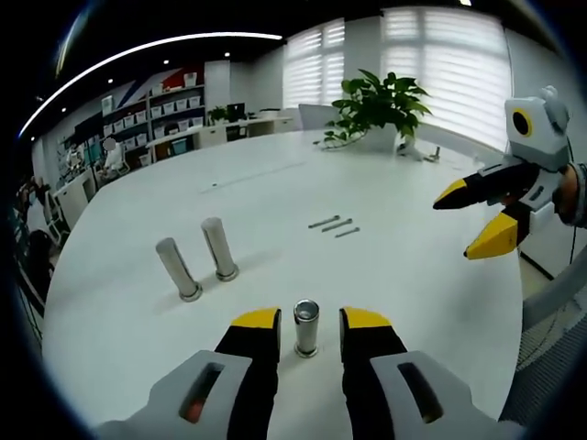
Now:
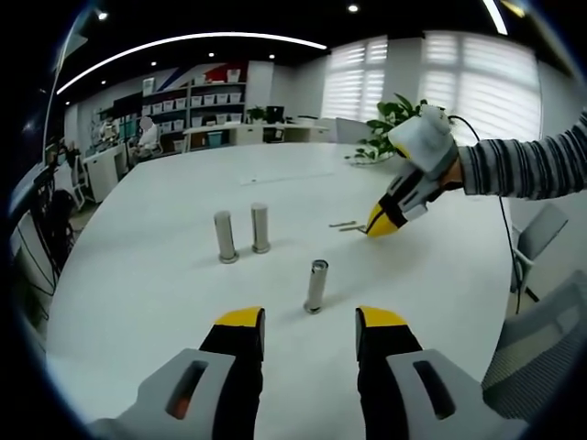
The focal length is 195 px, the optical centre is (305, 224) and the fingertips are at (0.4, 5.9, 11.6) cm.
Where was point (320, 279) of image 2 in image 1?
[310, 327]
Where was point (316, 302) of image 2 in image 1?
[309, 345]
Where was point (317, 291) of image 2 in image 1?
[309, 337]
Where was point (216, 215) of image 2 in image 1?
[159, 246]
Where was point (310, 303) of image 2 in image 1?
[302, 347]
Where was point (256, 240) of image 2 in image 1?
[218, 266]
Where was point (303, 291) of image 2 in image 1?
[292, 334]
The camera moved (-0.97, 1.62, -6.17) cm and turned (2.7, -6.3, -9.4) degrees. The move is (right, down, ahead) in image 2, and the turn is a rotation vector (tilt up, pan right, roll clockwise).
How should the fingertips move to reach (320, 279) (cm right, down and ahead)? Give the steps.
In image 1: (310, 327)
Lens distortion: too large to triangulate
Depth by eye ≈ 16.1 cm
Right of the camera ≈ 1.3 cm
Down from the camera ≈ 4.7 cm
Offset = (right, down, depth) - fingertips = (1.3, 4.7, 16.1) - (0.4, 5.9, 11.6) = (0.9, -1.2, 4.5) cm
Between the fingers? no
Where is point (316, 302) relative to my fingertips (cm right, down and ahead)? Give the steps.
In image 1: (309, 345)
Lens distortion: too large to triangulate
Depth by eye ≈ 17.8 cm
Right of the camera ≈ 1.1 cm
Down from the camera ≈ 7.5 cm
Offset = (right, down, depth) - fingertips = (1.1, 7.5, 17.8) - (0.4, 5.9, 11.6) = (0.7, 1.6, 6.2) cm
Between the fingers? no
